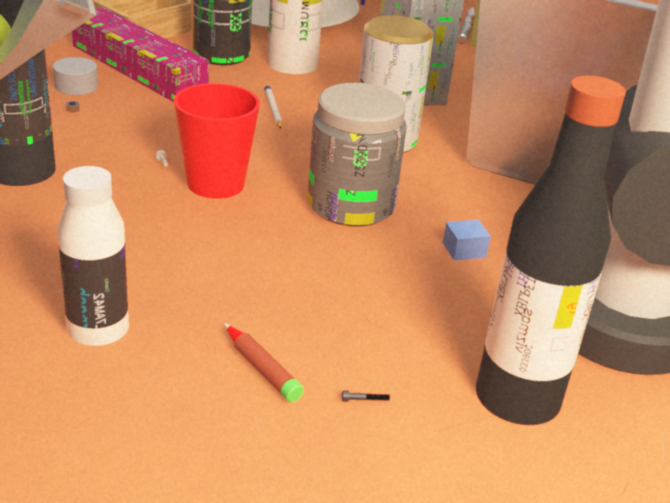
Q1. How far is pixel (x=636, y=76) located from the bottle at pixel (x=92, y=259)?
[1] 100.5 centimetres [2] 46.0 centimetres
A1. 2

Q2. Let me know the depth of the jar at pixel (x=356, y=153).
[1] 131.9 centimetres [2] 76.7 centimetres [3] 390.1 centimetres [4] 226.9 centimetres
A2. 2

Q3. What's the camera depth reading for the cylinder at pixel (x=75, y=75)?
[1] 97.0 centimetres [2] 160.2 centimetres [3] 58.8 centimetres
A3. 1

Q4. Could you figure out which of the bottle at pixel (x=92, y=259) and pixel (x=387, y=198) is farther away?
[1] pixel (x=387, y=198) [2] the bottle at pixel (x=92, y=259)
A4. 1

Q5. How far are the jar at pixel (x=356, y=153) and the cylinder at pixel (x=75, y=75) from each other?
[1] 36.5 centimetres [2] 7.6 centimetres [3] 16.7 centimetres
A5. 1

Q6. If I'm looking through this camera, how far away is the box at pixel (x=140, y=54)?
[1] 48.6 centimetres [2] 99.8 centimetres
A6. 2

Q7. Depth of pixel (x=629, y=74) from the viewer?
[1] 77.0 centimetres [2] 52.9 centimetres [3] 24.9 centimetres [4] 36.3 centimetres
A7. 1

